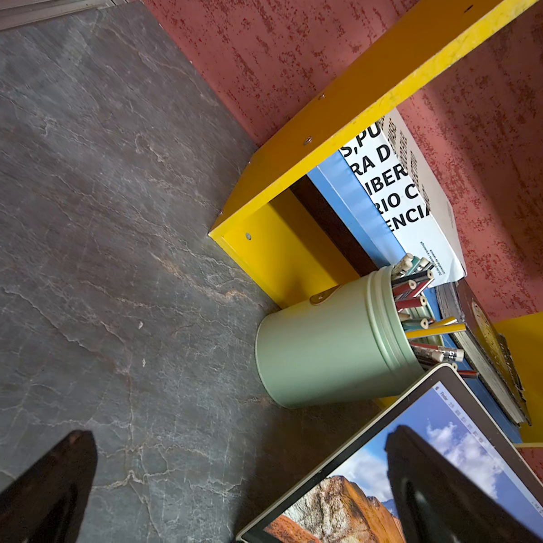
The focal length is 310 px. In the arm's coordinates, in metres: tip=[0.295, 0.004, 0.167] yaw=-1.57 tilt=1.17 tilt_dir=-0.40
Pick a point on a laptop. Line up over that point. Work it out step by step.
Laptop: pixel (338, 506)
Where the gripper would land: (70, 455)
Offset right in the image ~ 0.169 m
Offset up in the image ~ -0.030 m
Image right, in the arm's axes = (cos(yaw), sin(yaw)) = (cos(-1.57), sin(-1.57)) = (0.001, -1.000)
Image up, in the arm's axes = (-sin(yaw), cos(yaw)) = (1.000, 0.001)
Move = offset right * image right + offset up * image up = 0.169 * (0.001, -1.000) + (-0.030) * (1.000, 0.001) = (-0.030, -0.169) m
Goal = tip + move = (0.295, 0.004) + (-0.030, -0.169) = (0.265, -0.165) m
Length of the move = sqrt((-0.030)**2 + (-0.169)**2) = 0.172 m
Lined up before moving (within 0.02 m)? 0.172 >= 0.02, so no
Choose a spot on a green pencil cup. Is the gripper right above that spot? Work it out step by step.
Green pencil cup: pixel (335, 353)
Where the gripper would land: (70, 455)
Offset right in the image ~ 0.172 m
Offset up in the image ~ 0.074 m
Image right, in the arm's axes = (cos(yaw), sin(yaw)) = (cos(-1.57), sin(-1.57)) = (0.001, -1.000)
Image up, in the arm's axes = (-sin(yaw), cos(yaw)) = (1.000, 0.001)
Move = offset right * image right + offset up * image up = 0.172 * (0.001, -1.000) + 0.074 * (1.000, 0.001) = (0.074, -0.172) m
Goal = tip + move = (0.295, 0.004) + (0.074, -0.172) = (0.369, -0.168) m
Length of the move = sqrt(0.074**2 + (-0.172)**2) = 0.187 m
Lined up (within 0.02 m)? 0.187 >= 0.02, so no
